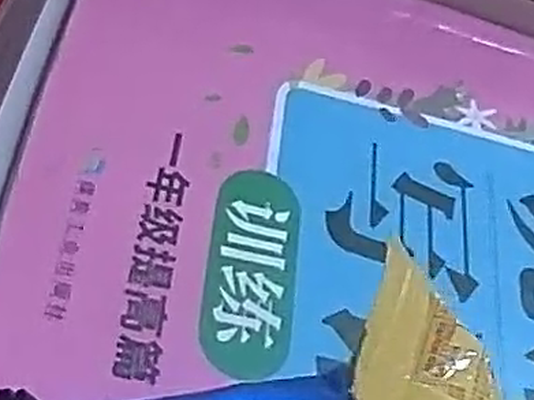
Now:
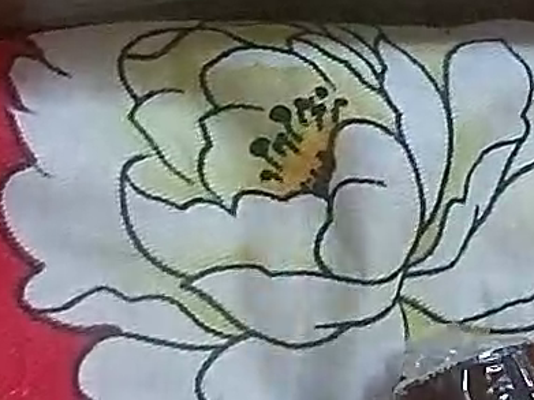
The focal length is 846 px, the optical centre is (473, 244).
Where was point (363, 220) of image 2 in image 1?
out of view
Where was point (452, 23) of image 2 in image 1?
out of view
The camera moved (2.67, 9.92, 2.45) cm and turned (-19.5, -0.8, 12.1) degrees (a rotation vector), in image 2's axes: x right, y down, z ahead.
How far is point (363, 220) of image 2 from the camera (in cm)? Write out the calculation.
Match in image 1: out of view, so can't triangulate
Depth by eye ≈ 12.6 cm
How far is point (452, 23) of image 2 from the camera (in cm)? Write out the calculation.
Match in image 1: out of view, so can't triangulate
Depth by eye ≈ 13.9 cm
